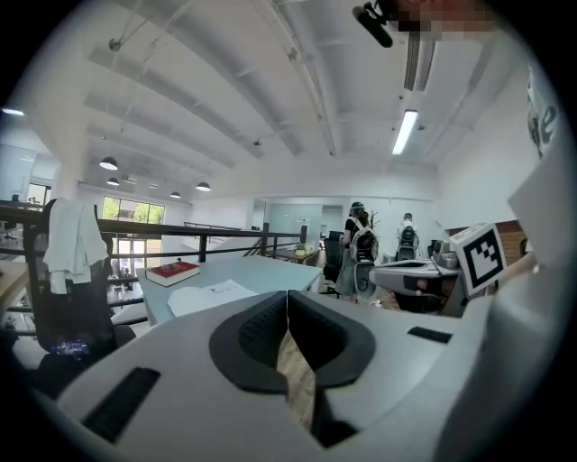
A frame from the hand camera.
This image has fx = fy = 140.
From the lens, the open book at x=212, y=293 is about 0.53 meters away.
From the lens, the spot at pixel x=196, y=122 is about 2.72 meters away.
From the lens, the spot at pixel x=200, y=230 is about 1.14 meters away.
